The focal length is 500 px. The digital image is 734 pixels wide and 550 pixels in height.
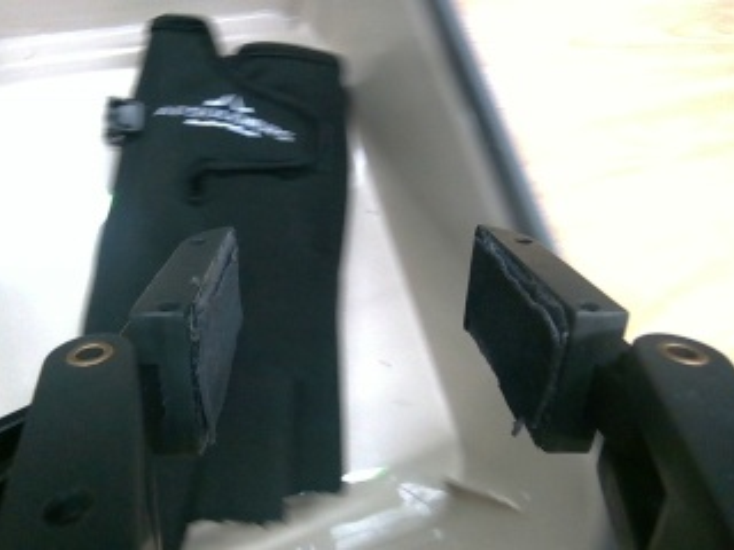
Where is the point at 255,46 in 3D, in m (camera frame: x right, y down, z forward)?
(-0.050, -0.102, 0.218)

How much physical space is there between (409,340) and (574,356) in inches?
5.99

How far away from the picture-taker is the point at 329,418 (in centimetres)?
18.7

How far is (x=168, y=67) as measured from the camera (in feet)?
0.686

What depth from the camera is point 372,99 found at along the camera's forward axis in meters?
0.229

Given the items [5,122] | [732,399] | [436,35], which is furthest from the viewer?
[5,122]

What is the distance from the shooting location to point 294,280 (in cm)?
19.7

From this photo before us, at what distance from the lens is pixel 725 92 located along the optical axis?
13.49 inches

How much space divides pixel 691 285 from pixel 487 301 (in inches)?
9.57

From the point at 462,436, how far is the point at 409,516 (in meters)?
0.041

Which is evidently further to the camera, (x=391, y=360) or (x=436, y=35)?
(x=391, y=360)

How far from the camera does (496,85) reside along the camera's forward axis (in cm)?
28.8

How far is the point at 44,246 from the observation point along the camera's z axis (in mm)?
192

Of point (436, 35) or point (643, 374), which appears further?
point (436, 35)

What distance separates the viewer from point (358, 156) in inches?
9.67

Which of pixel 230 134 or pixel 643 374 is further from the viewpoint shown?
pixel 230 134

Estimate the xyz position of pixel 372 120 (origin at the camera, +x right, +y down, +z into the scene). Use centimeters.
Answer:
(0.2, -7.2, 23.4)

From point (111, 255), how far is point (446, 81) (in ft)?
0.468

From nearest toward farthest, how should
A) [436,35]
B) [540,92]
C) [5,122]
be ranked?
[436,35]
[5,122]
[540,92]

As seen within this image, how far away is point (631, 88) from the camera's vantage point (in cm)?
31.9

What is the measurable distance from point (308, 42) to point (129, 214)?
0.432 ft

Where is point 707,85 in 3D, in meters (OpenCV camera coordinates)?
(0.218, -0.122, 0.340)

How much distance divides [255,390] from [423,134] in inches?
4.65
